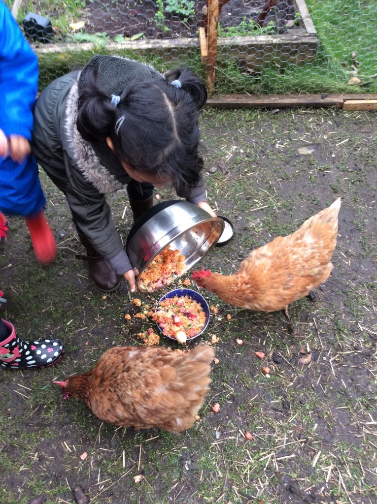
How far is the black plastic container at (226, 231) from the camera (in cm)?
246.3
